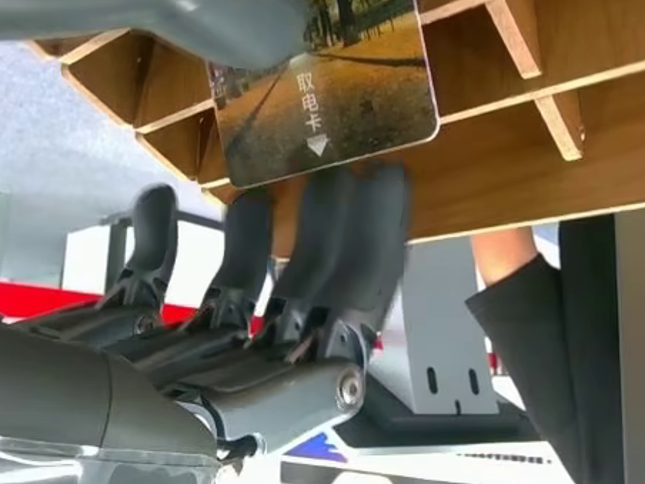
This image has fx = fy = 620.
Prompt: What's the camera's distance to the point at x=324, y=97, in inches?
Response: 4.8in.

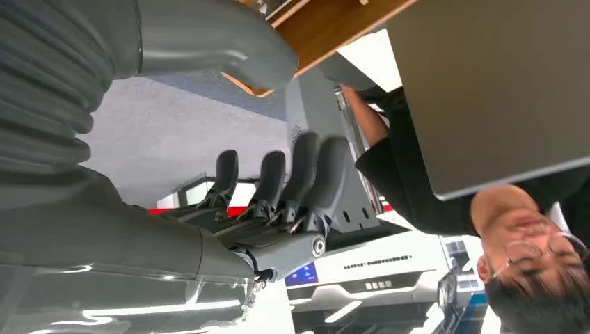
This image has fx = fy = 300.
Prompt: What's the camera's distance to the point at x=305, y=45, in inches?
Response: 7.5in.

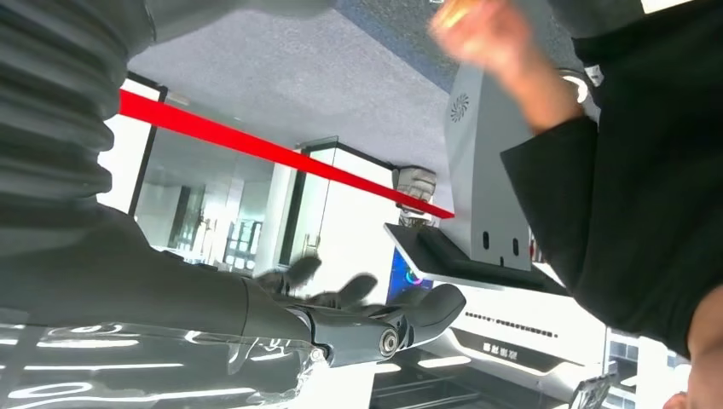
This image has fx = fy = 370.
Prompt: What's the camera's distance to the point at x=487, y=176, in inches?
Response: 39.6in.

